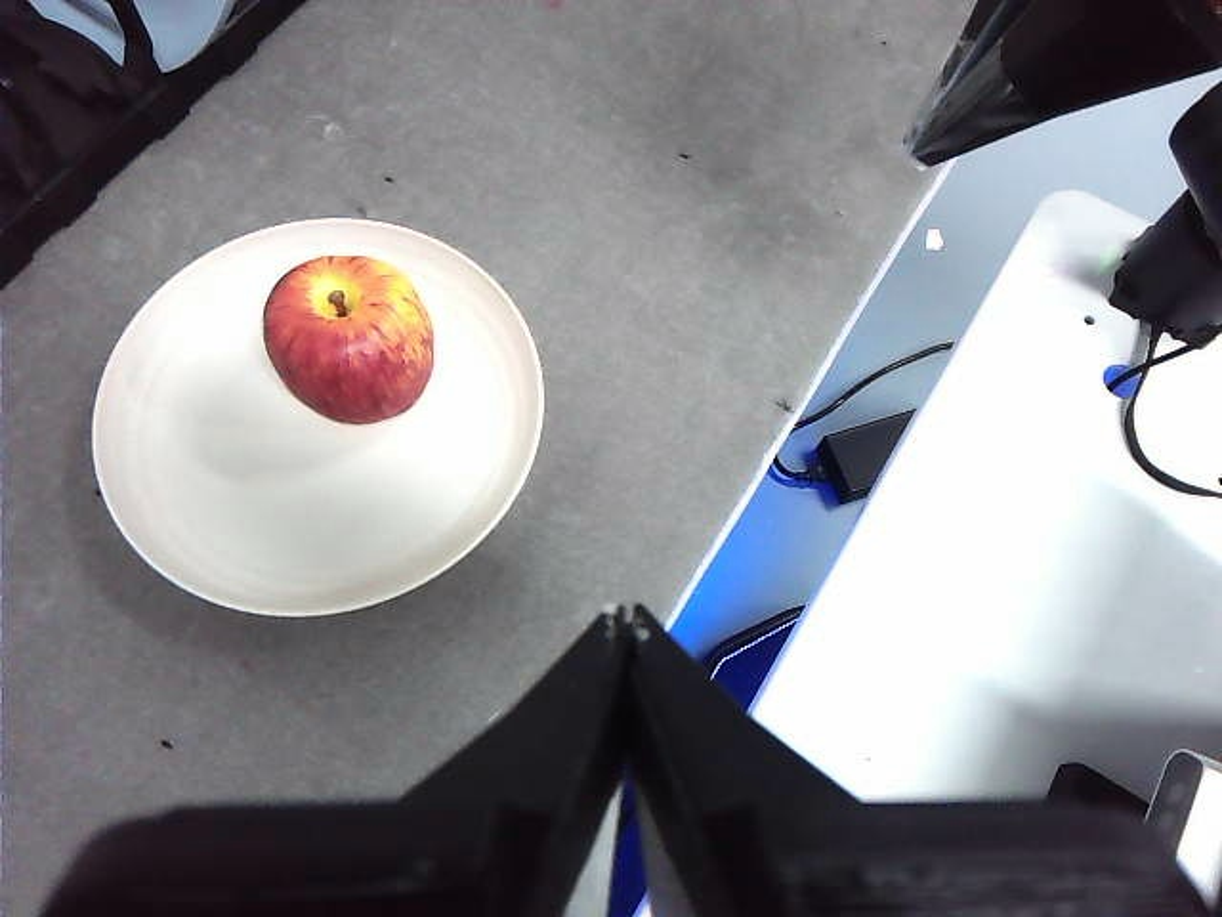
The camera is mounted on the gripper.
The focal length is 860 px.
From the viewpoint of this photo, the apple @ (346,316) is 34.4 centimetres away.
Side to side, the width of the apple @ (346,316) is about 6.8 centimetres.
